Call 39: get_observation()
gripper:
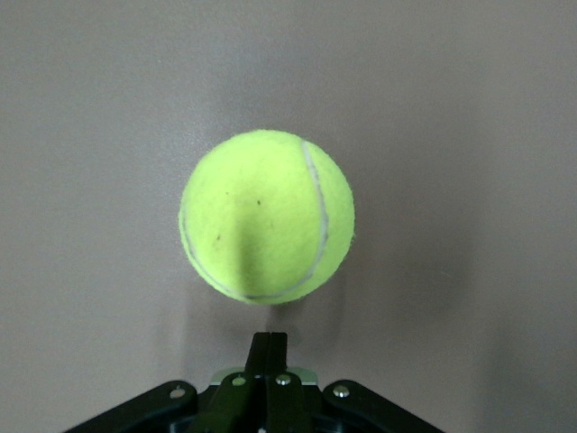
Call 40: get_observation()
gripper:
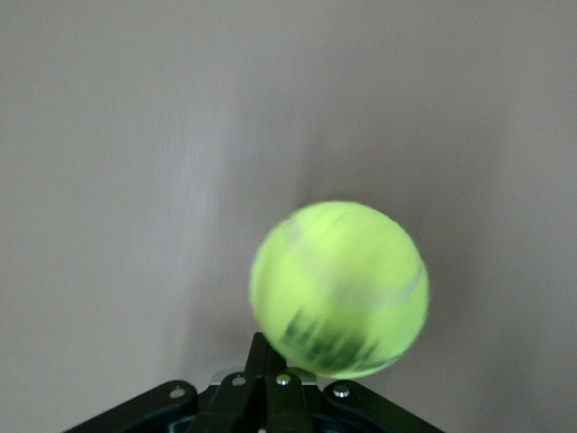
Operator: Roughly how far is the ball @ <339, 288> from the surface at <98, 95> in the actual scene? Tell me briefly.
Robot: About 13.4 cm, straight-line.
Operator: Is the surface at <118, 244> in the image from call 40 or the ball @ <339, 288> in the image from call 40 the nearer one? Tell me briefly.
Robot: Looks like the ball @ <339, 288> in the image from call 40.
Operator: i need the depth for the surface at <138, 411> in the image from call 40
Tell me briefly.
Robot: Roughly 10.1 cm from the viewpoint.
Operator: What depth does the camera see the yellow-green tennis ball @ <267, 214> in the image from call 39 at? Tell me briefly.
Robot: Looks like 10.6 cm.
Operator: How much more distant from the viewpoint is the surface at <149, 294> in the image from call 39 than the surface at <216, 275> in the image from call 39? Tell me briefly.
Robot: Roughly 5.2 cm.
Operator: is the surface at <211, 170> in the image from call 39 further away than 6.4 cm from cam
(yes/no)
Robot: Yes.
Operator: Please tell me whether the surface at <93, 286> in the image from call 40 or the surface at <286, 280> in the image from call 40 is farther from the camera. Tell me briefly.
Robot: The surface at <93, 286> in the image from call 40 is further away.
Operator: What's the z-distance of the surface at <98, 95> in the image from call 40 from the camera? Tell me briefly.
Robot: Depth: 15.5 cm.
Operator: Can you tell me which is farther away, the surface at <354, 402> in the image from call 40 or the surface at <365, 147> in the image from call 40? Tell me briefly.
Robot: The surface at <365, 147> in the image from call 40 sits farther back.
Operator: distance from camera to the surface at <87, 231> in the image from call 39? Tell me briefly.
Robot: The camera is 16.4 cm from the surface at <87, 231> in the image from call 39.
